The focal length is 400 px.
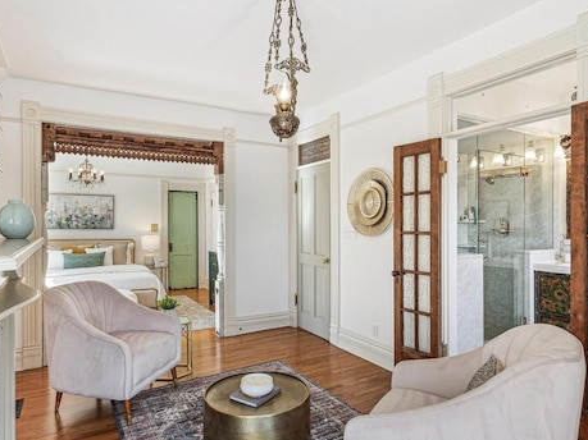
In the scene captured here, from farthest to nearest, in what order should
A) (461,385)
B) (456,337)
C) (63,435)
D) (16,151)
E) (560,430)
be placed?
(16,151), (456,337), (63,435), (461,385), (560,430)

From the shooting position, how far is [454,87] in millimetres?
3157

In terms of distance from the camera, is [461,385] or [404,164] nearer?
[461,385]

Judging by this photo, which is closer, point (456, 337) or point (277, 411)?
point (277, 411)

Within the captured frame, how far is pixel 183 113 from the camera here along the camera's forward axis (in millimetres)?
4699

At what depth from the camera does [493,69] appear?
9.43 ft

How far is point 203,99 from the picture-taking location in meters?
4.56

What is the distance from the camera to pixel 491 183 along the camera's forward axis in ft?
15.1

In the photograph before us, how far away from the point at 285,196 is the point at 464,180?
220 cm

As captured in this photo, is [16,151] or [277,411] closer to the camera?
[277,411]

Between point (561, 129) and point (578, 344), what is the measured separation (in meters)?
3.87

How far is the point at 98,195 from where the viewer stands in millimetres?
7559

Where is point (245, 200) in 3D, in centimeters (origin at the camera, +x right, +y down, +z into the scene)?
(-61, -25, 502)

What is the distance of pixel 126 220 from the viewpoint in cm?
779

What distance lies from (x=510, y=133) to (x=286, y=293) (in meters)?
3.34

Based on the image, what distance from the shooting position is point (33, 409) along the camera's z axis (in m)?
3.00

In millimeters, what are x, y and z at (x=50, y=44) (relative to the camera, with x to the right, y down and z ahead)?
(-1925, -1392, 3209)

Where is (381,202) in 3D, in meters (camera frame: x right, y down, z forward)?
(0.84, -0.17, 3.83)

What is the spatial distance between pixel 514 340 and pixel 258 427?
4.48 ft

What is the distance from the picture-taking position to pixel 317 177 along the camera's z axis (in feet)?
16.1

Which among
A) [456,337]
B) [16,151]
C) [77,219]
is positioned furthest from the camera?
[77,219]

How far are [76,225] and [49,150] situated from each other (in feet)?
12.5

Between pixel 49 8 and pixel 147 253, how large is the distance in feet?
18.2
